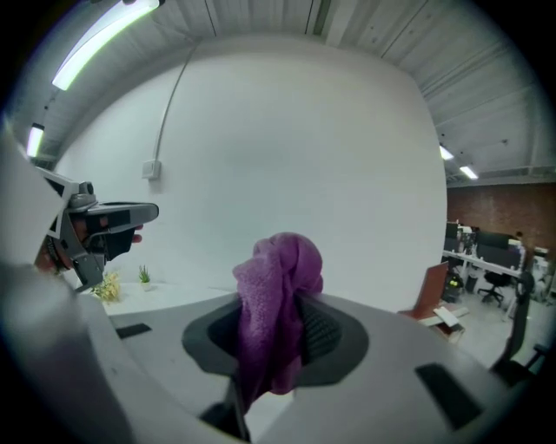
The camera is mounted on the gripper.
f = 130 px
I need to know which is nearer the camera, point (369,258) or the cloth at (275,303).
the cloth at (275,303)
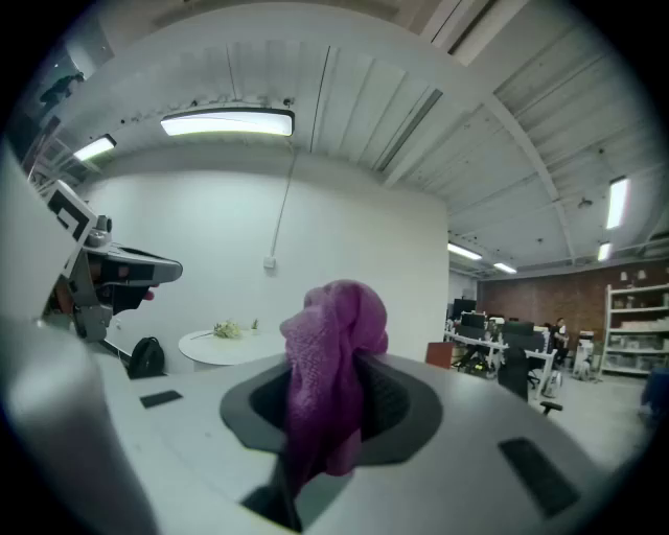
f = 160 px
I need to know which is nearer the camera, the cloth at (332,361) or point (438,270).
the cloth at (332,361)
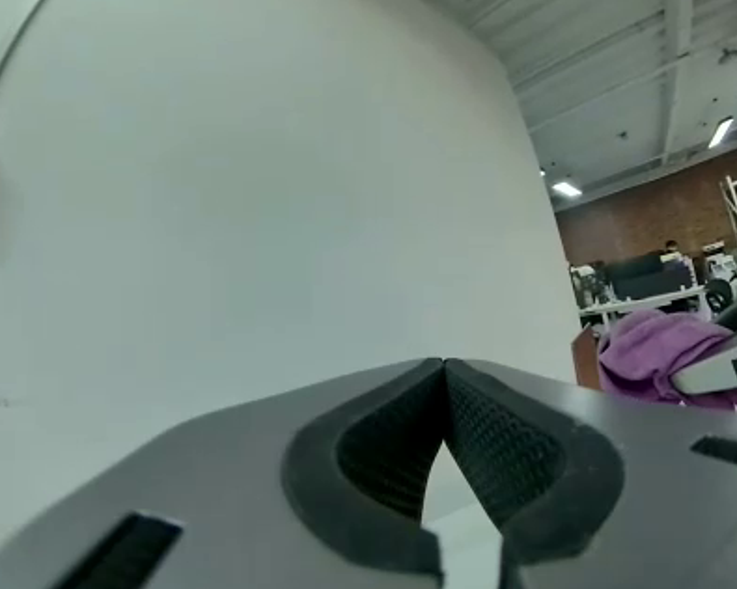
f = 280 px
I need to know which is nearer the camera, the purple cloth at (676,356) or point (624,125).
the purple cloth at (676,356)
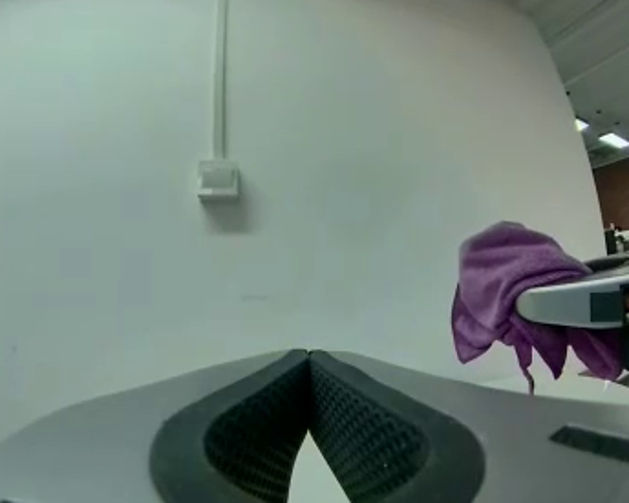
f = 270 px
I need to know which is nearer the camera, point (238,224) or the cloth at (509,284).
the cloth at (509,284)
